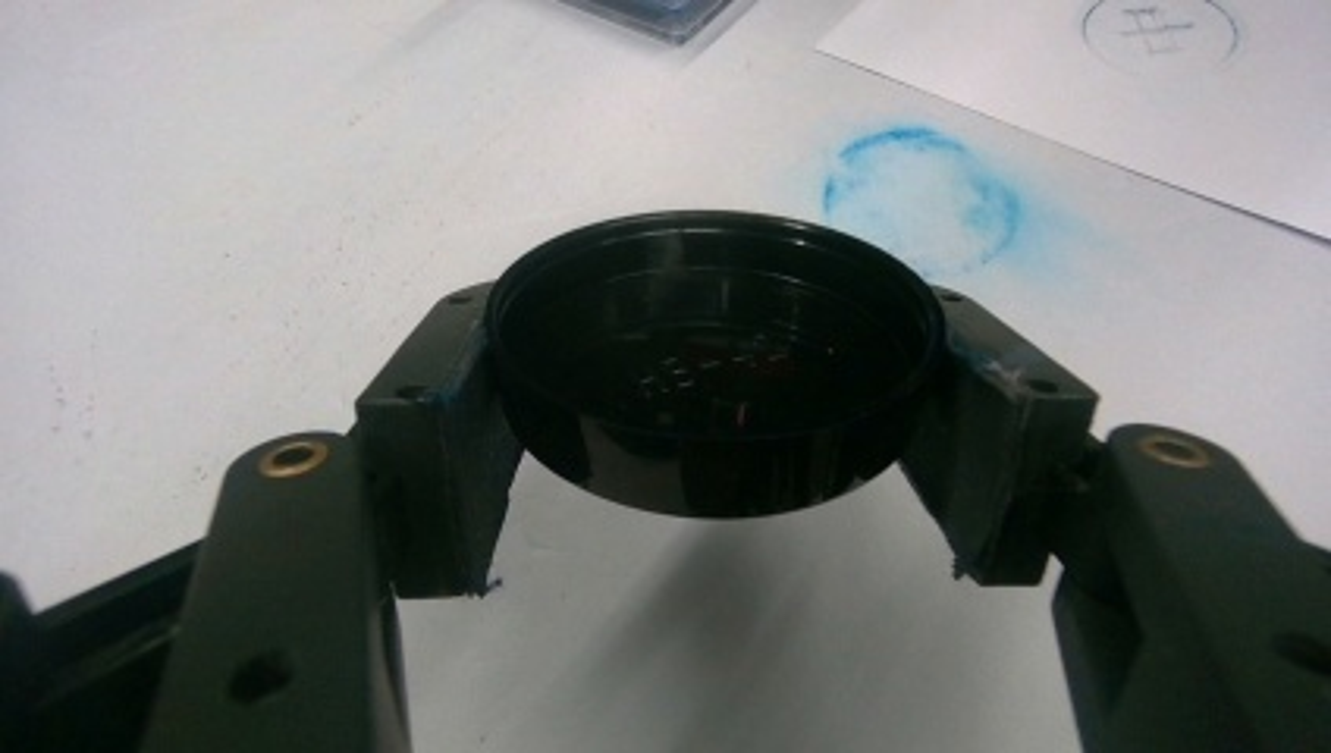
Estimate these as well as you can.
1. Quick check: width of the black cap (cm)? Round it.
6 cm
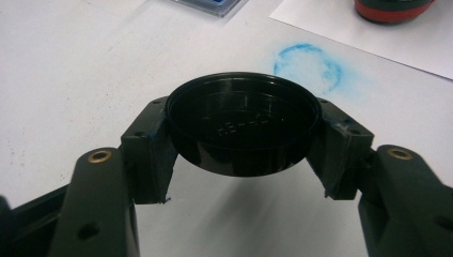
2. Quick check: width of the black round cap (cm)? Round it.
5 cm
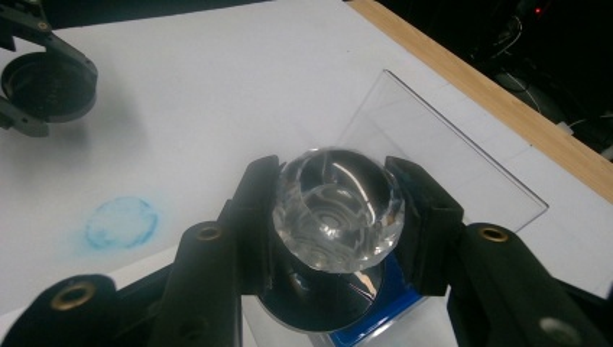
3. Quick check: width of the stamp (cm)? Round it.
4 cm
